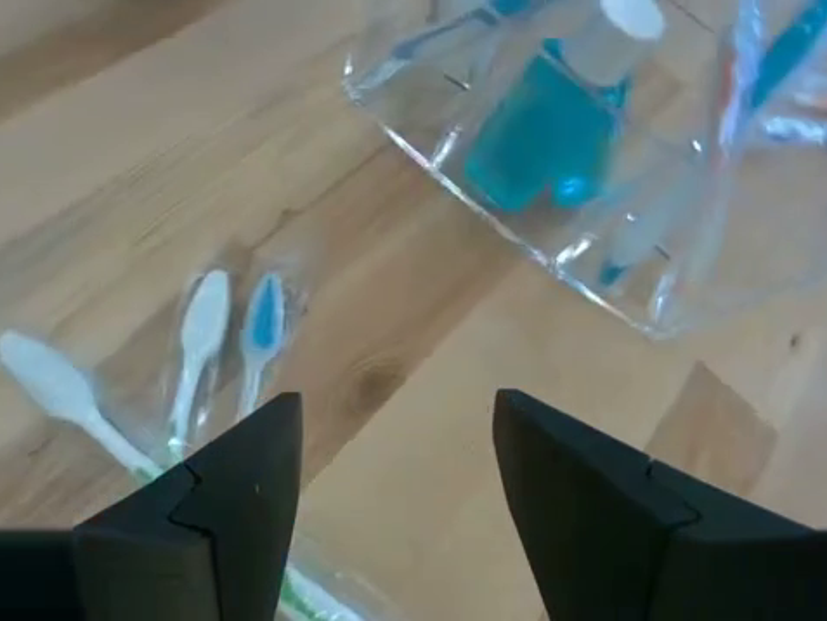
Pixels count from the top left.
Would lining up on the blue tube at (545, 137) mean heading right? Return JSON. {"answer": true}
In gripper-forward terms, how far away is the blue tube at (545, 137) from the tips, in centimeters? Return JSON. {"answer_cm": 13.2}
